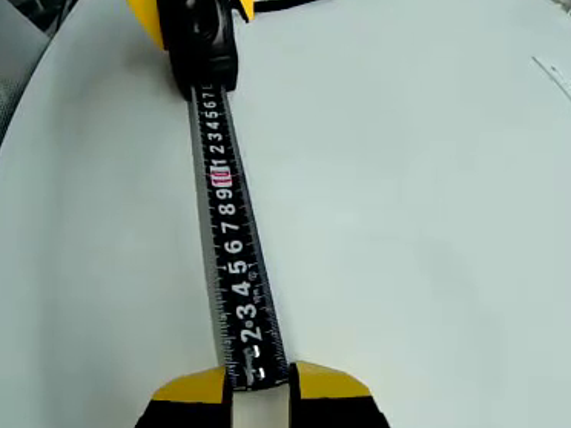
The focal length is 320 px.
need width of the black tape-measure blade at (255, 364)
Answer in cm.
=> About 2.5cm across.
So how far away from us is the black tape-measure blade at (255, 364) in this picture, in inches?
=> Its depth is about 4.5in.
